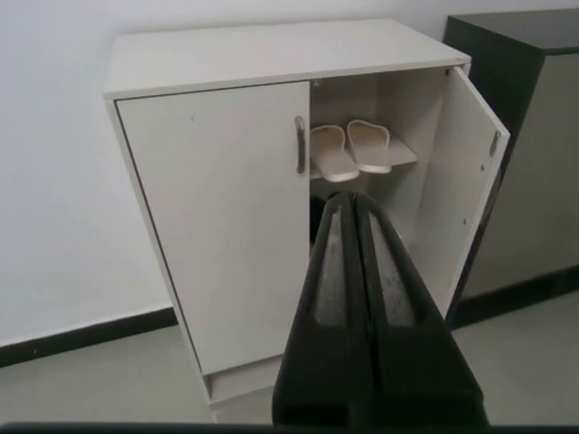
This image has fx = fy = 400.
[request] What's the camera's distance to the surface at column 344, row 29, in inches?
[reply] Roughly 29.0 in from the viewpoint.
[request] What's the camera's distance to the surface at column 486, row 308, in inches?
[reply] Roughly 44.6 in from the viewpoint.
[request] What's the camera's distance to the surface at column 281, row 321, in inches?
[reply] Roughly 33.7 in from the viewpoint.
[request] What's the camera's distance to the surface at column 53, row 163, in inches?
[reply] Roughly 32.6 in from the viewpoint.
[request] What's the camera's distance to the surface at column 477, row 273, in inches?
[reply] Roughly 38.0 in from the viewpoint.
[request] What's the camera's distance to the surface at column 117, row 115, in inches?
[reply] Roughly 19.5 in from the viewpoint.
